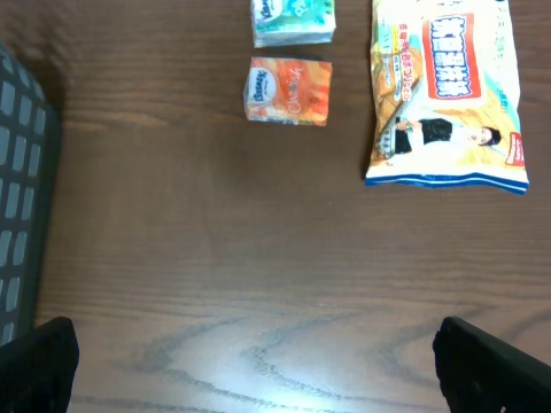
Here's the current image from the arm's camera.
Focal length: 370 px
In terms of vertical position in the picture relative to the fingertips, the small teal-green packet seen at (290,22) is further up.
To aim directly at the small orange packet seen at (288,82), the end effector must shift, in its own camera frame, up.
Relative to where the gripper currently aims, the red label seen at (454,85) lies 6.7 inches right and 1.1 inches up.
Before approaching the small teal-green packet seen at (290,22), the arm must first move 1.4 inches right and 2.9 inches up.
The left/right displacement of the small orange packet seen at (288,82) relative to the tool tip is 1.3 inches right.
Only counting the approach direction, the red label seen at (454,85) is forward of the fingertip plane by 10.0 inches.
